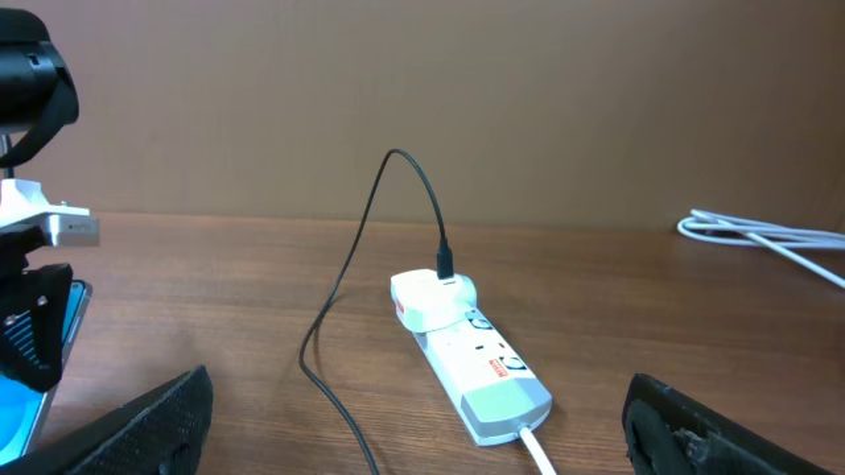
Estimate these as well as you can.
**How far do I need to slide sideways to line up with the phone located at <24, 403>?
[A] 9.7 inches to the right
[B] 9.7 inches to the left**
B

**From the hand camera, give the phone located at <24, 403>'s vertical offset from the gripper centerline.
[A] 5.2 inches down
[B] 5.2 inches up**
A

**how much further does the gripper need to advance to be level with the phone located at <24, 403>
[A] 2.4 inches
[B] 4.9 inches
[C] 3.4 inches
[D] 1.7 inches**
B

